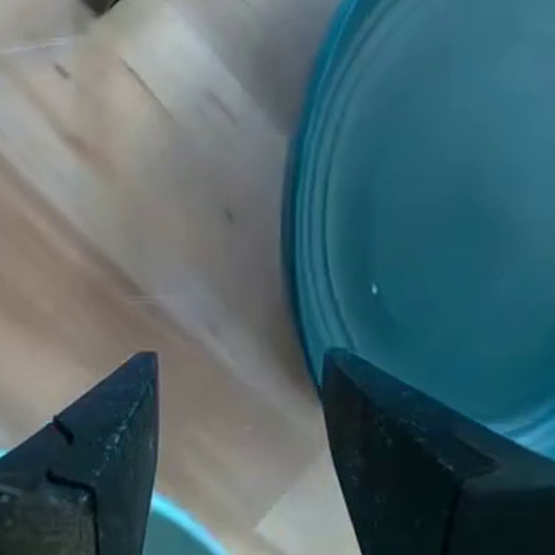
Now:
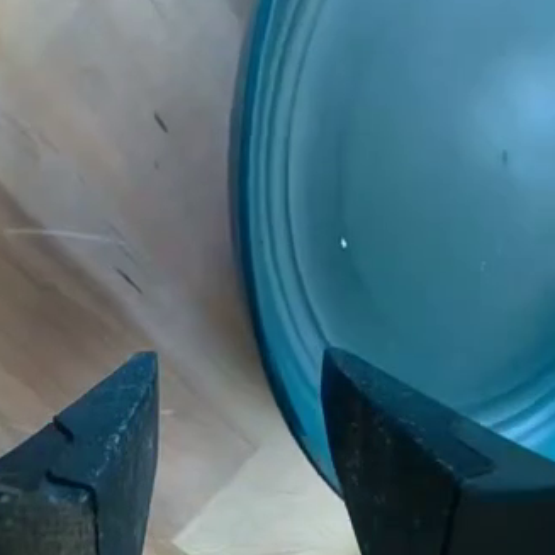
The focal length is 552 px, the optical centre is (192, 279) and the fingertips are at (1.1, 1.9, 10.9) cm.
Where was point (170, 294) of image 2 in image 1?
[243, 337]
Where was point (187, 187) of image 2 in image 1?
[250, 259]
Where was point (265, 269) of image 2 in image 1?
[309, 299]
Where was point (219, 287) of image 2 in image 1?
[279, 329]
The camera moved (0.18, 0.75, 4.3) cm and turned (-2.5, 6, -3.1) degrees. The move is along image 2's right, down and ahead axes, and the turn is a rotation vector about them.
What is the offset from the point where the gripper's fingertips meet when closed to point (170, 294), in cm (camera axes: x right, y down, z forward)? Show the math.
Match in image 1: (243, 337)
Lens distortion: small
Corrected for the turn = (243, 337) rotated by (2.5, -6, 3.1) degrees = (182, 314)
Shift in y = 314 − 294 = 20 px
Pixels from centre = 314 − 279 = 35 px
Depth = (focal length × move down − pixels from centre × move ahead) ÷ shift = (552 × 0.75 − 35 × 4.3) ÷ 20 = (414 − 150.5) ÷ 20 = 263.5 ÷ 20 = 13.2 cm
Right of the camera = (x − centre x) × depth ÷ focal length = (170 − 192) × 13.2 ÷ 552 = -0.5 cm
Down from the camera = (y − centre y) × depth ÷ focal length = (294 − 279) × 13.2 ÷ 552 = 0.4 cm
Offset = (right, down, depth) − fingertips = (-0.5, 0.4, 13.2) − (1.1, 1.9, 10.9) = (-1.6, -1.5, 2.3) cm
Between the fingers? no
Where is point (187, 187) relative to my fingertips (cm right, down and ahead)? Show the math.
Match in image 1: (250, 259)
Lens distortion: small
Corrected for the turn = (250, 259) rotated by (2.5, -6, 3.1) degrees = (194, 237)
Shift in y = 237 − 187 = 50 px
Pixels from centre = 237 − 279 = -42 px
Depth = (focal length × move down − pixels from centre × move ahead) ÷ shift = (552 × 0.75 − (-42) × 4.3) ÷ 50 = (414 − (-180.6)) ÷ 50 = 594.6 ÷ 50 = 11.9 cm
Right of the camera = (x − centre x) × depth ÷ focal length = (187 − 192) × 11.9 ÷ 552 = -0.1 cm
Down from the camera = (y − centre y) × depth ÷ focal length = (187 − 279) × 11.9 ÷ 552 = -2.0 cm
Offset = (right, down, depth) − fingertips = (-0.1, -2.0, 11.9) − (1.1, 1.9, 10.9) = (-1.2, -3.9, 1.0) cm
Between the fingers? no
